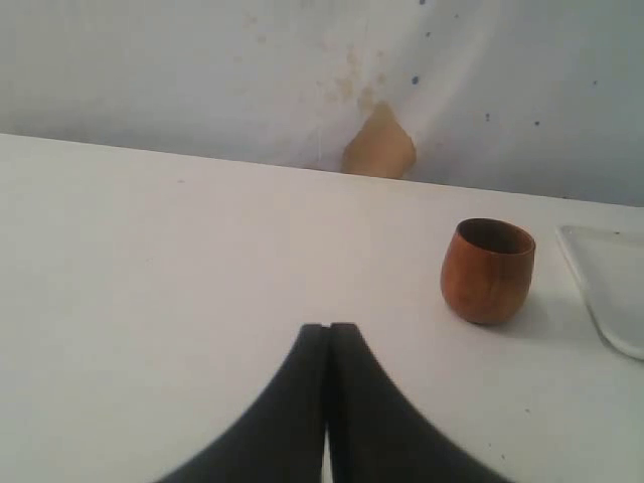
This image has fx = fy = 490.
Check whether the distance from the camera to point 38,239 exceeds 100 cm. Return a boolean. false
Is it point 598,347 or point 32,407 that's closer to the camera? point 32,407
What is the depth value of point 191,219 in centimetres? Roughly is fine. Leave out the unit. 57
